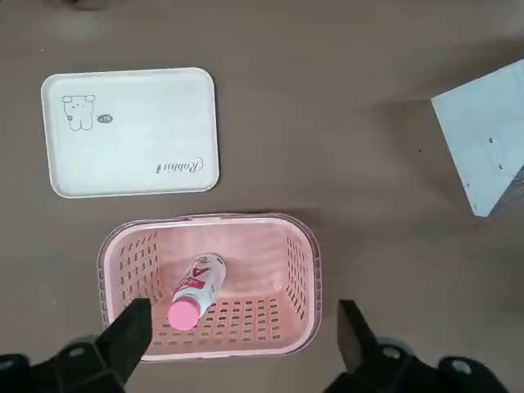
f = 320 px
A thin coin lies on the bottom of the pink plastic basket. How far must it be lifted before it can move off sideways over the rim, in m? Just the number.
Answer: 0.172
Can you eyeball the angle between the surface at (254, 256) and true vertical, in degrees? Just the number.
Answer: 89
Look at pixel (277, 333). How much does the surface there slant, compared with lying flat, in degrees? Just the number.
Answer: 84
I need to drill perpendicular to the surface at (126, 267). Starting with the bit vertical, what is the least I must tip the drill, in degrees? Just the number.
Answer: 85
